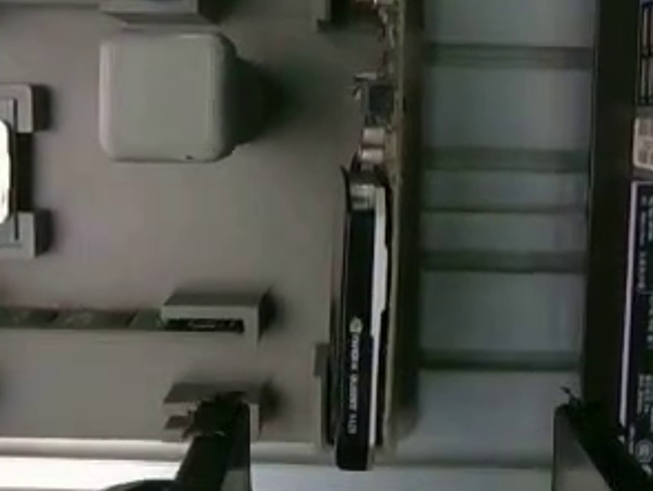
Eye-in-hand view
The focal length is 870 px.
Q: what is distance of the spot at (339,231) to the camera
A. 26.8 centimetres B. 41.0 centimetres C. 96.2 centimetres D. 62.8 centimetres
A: A. 26.8 centimetres
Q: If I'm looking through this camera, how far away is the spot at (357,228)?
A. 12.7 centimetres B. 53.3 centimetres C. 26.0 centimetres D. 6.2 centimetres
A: C. 26.0 centimetres
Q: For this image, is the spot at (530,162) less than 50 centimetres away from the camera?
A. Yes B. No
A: A. Yes
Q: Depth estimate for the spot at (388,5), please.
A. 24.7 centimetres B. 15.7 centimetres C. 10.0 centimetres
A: A. 24.7 centimetres
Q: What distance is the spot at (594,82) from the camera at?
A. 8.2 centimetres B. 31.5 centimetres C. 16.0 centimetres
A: B. 31.5 centimetres
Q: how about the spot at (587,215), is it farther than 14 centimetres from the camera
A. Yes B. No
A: A. Yes
